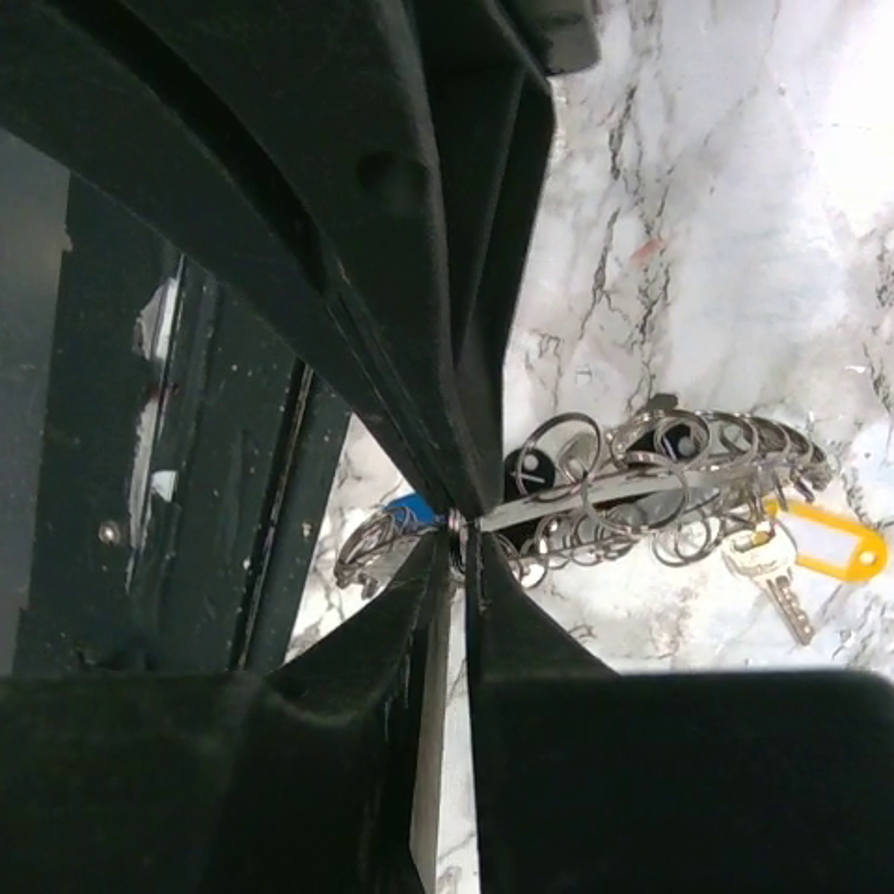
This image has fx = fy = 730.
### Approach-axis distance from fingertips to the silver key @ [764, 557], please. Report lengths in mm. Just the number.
65

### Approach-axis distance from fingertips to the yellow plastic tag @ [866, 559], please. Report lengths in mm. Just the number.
59

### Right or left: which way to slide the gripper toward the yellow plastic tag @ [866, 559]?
right

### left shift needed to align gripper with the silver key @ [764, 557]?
no

